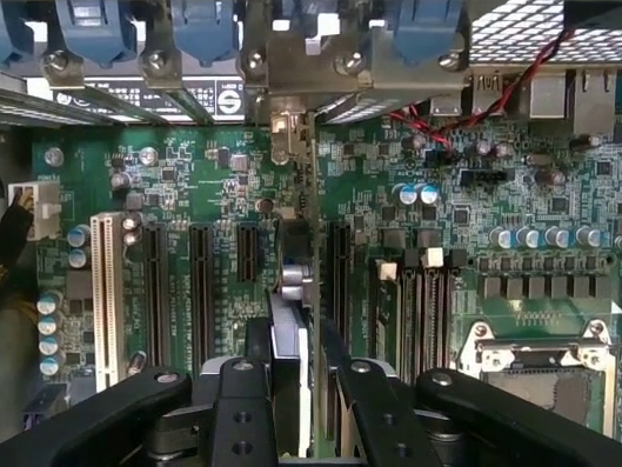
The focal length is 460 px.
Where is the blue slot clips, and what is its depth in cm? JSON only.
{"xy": [200, 26], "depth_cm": 8.3}
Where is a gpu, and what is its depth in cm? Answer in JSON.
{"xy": [289, 367], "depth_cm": 12.3}
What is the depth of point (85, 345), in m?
0.21
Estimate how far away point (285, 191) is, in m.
0.21
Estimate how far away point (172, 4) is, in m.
0.08
